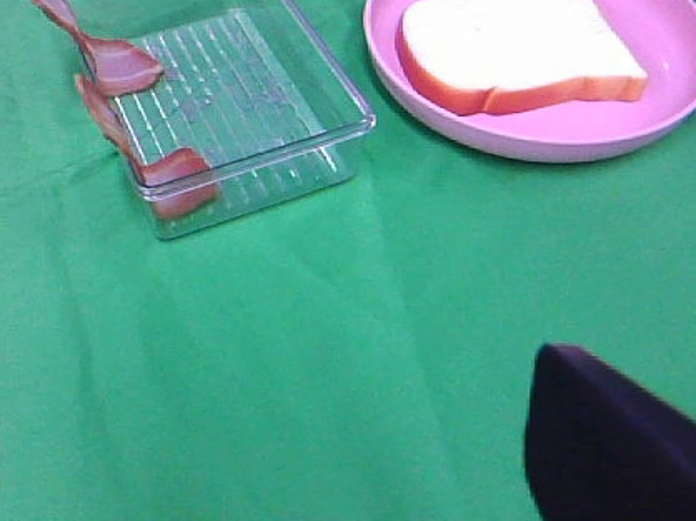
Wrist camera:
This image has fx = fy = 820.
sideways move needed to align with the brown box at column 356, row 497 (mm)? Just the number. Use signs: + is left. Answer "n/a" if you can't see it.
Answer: n/a
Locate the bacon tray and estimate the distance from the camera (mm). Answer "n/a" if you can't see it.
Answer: column 278, row 79, 525 mm
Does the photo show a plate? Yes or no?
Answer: yes
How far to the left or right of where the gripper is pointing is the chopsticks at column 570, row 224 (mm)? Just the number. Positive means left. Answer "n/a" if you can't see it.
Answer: n/a
